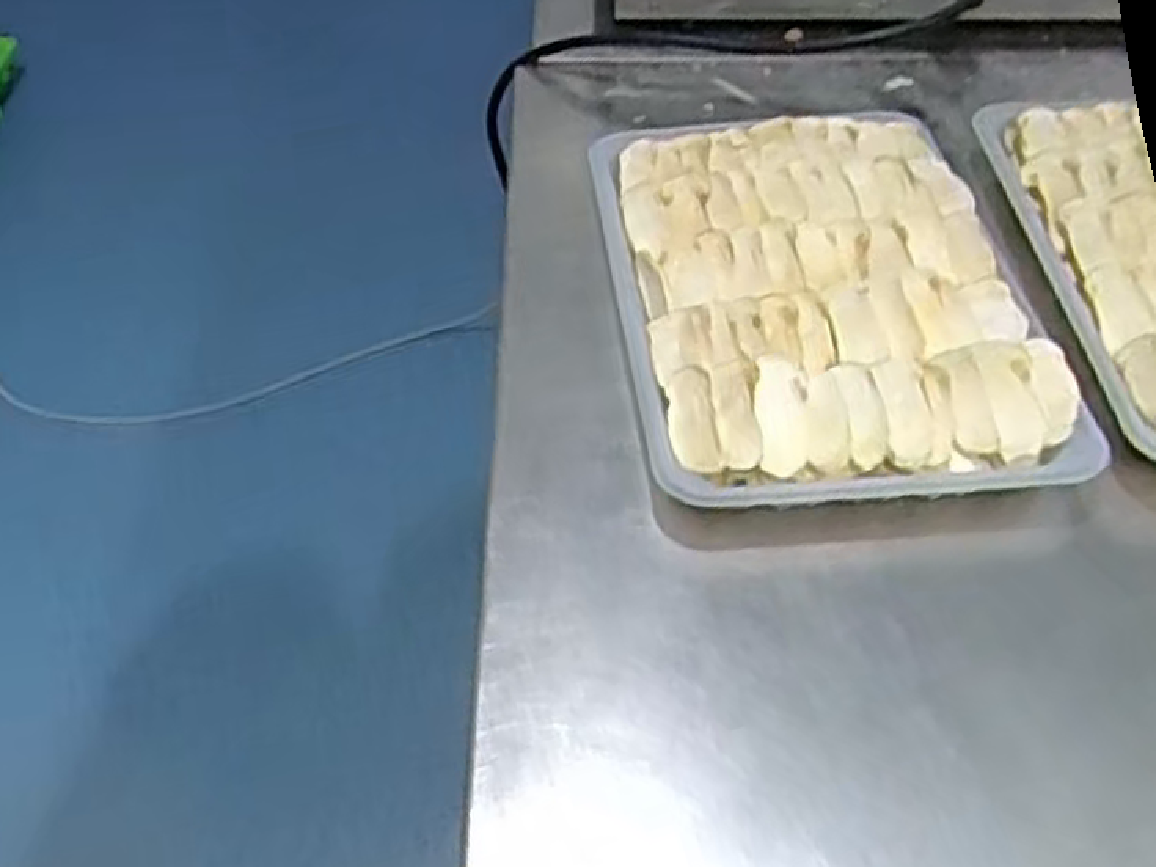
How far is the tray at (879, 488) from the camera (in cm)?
49.0
